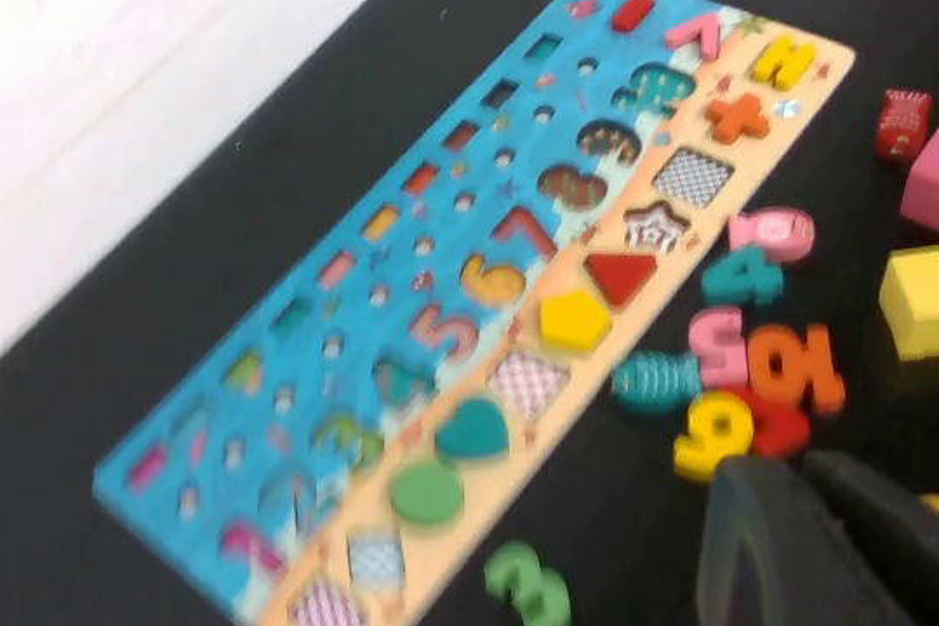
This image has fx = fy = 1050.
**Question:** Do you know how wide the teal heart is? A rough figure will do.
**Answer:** 30 mm

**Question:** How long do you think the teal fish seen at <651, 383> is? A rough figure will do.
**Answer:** 39 mm

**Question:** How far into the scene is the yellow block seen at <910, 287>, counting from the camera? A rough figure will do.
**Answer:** 469 mm

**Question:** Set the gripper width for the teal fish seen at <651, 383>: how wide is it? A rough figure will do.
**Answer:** 28 mm

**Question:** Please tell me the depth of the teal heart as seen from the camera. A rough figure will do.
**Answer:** 498 mm

